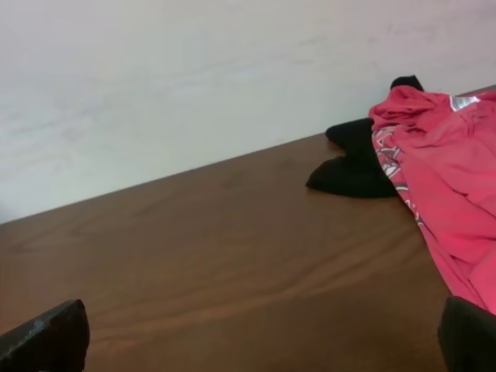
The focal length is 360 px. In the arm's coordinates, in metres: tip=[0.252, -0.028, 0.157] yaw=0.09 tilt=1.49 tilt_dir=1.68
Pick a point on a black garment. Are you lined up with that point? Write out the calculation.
Black garment: at (354, 166)
Where the gripper would land if lowered vertically: below the picture
Gap right in the picture ~ 0.085 m
Gap up in the picture ~ 0.365 m
Picture right, in the arm's axes = (cos(yaw), sin(yaw)) = (cos(0.09), sin(0.09)) = (0.996, 0.090)
Picture up, in the arm's axes = (-sin(yaw), cos(yaw)) = (-0.090, 0.996)
Move = gap right * picture right + gap up * picture up = 0.085 * (0.996, 0.090) + 0.365 * (-0.090, 0.996) = (0.052, 0.371) m
Goal = tip + move = (0.252, -0.028) + (0.052, 0.371) = (0.304, 0.343) m
Length of the move = sqrt(0.052**2 + 0.371**2) = 0.375 m
Lined up (within 0.02 m)? 0.375 >= 0.02, so no
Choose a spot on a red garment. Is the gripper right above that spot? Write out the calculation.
Red garment: at (495, 189)
Where the gripper would land if lowered vertically: below the picture
Gap right in the picture ~ 0.197 m
Gap up in the picture ~ 0.243 m
Picture right, in the arm's axes = (cos(yaw), sin(yaw)) = (cos(0.09), sin(0.09)) = (0.996, 0.090)
Picture up, in the arm's axes = (-sin(yaw), cos(yaw)) = (-0.090, 0.996)
Move = gap right * picture right + gap up * picture up = 0.197 * (0.996, 0.090) + 0.243 * (-0.090, 0.996) = (0.174, 0.260) m
Goal = tip + move = (0.252, -0.028) + (0.174, 0.260) = (0.426, 0.232) m
Length of the move = sqrt(0.174**2 + 0.260**2) = 0.313 m
Lined up (within 0.02 m)? 0.313 >= 0.02, so no
